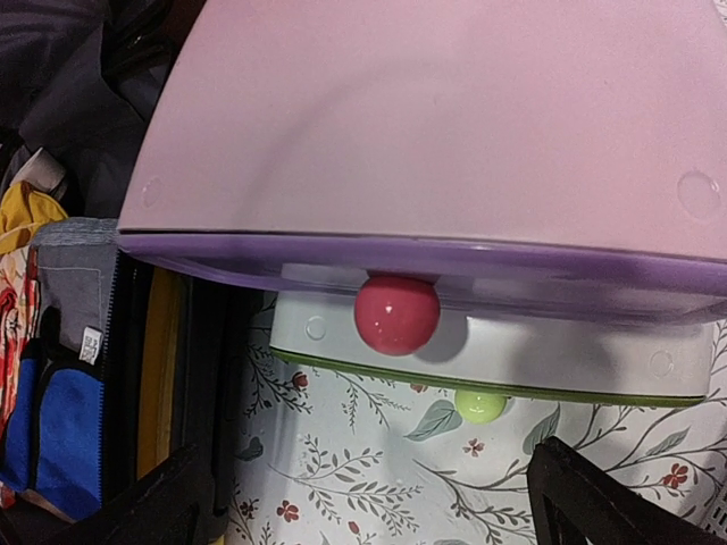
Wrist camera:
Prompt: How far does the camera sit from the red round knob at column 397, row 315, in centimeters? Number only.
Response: 9.8

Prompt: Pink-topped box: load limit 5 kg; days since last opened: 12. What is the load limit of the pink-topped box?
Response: 5 kg

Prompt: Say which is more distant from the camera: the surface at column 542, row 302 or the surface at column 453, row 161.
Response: surface at column 542, row 302

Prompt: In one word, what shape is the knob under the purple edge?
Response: Round

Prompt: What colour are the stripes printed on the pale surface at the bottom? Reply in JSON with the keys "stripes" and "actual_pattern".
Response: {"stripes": null, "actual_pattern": "leafy sprigs and small flowers, not stripes"}

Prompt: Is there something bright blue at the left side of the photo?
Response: Yes, there is a bright blue item at the left side.

